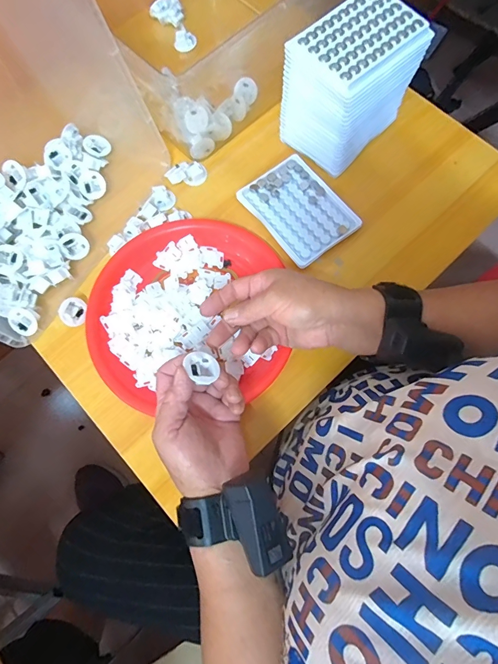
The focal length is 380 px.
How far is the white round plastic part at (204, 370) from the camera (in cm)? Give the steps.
Endpoints: (183, 367), (220, 367)
Real size: about 3.3 cm
Apparent size = 220 - 183 = 37 px
Distance from the camera = focal length * real size / apparent size = 380 * 3.3 / 37 = 33.9 cm
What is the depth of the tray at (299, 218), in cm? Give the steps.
Endpoints: (266, 172), (333, 246)
Real size: about 12.3 cm
Apparent size = sqrt((333 - 266)^2 + (246 - 172)^2) = 100 px
Distance from the camera = focal length * real size / apparent size = 380 * 12.3 / 100 = 46.7 cm
